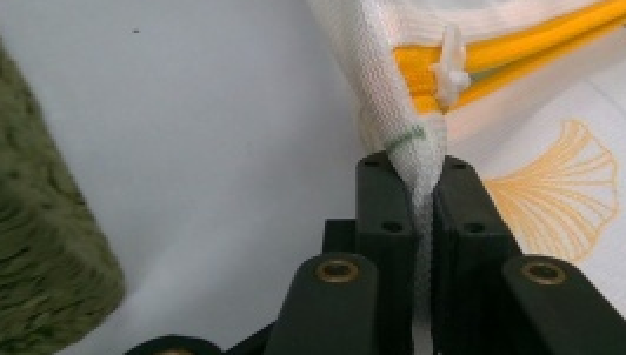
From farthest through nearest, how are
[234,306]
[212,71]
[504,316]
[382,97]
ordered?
[212,71] → [234,306] → [382,97] → [504,316]

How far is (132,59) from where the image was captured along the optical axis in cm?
15.7

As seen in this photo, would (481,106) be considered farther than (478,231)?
Yes

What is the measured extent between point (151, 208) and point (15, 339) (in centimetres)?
4.2

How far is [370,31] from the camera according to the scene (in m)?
0.108

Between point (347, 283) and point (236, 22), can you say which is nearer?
point (347, 283)

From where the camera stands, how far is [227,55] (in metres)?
0.159

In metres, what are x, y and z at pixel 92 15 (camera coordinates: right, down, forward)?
(-0.065, -0.048, 0.162)

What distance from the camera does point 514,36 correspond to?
6.09 inches

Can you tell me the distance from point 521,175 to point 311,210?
0.062 metres

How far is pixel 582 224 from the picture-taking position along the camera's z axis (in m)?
0.139

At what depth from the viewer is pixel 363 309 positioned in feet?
0.204

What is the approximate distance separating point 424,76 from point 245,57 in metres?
0.058

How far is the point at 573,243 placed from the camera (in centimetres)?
13.5

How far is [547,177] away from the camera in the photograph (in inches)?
5.72

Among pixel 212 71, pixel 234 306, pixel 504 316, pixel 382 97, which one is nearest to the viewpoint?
pixel 504 316

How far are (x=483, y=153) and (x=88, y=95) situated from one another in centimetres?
11.3

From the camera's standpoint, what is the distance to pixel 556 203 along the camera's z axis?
0.141 m

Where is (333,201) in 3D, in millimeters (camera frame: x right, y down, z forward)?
(6, 7, 144)

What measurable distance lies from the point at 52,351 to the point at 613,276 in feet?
0.471

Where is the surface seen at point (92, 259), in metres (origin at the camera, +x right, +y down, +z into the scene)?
(-0.043, 0.016, 0.106)

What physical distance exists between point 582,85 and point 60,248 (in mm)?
156
